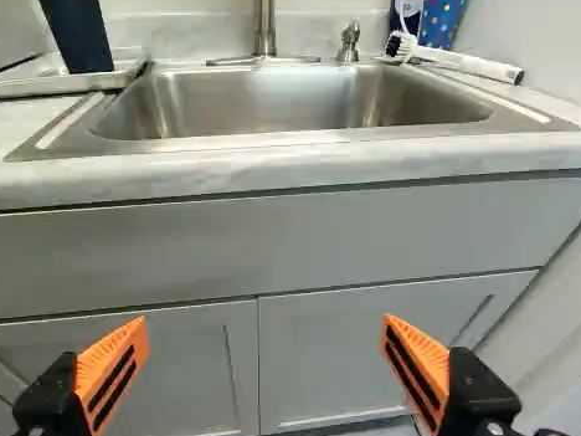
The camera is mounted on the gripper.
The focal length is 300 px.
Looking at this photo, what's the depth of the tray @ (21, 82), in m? 0.447
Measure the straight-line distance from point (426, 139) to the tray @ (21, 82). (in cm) 58.4
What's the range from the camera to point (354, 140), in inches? 13.3
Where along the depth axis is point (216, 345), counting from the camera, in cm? 48.6
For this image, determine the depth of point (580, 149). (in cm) 37.7
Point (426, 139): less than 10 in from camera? no
